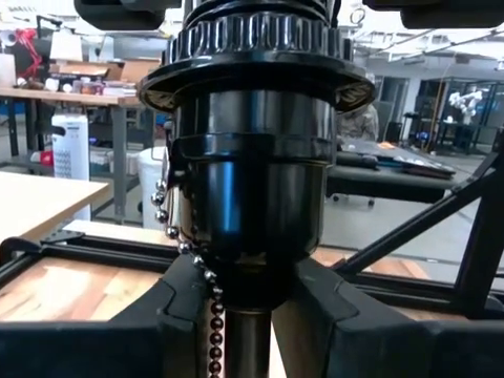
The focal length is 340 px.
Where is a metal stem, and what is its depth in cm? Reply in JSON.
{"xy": [247, 324], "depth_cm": 8.2}
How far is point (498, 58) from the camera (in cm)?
402.3
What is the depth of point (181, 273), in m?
0.08
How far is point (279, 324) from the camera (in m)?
0.08
